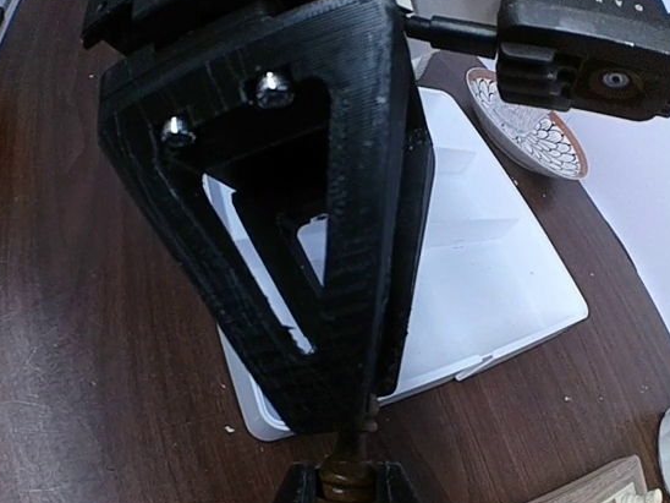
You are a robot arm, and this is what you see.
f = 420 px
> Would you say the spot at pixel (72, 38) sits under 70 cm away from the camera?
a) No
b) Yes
b
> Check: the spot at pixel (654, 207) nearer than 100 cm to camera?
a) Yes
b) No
a
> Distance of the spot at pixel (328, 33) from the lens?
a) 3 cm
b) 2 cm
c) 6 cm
c
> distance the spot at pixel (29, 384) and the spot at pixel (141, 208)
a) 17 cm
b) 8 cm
a
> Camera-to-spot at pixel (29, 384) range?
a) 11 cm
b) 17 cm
b
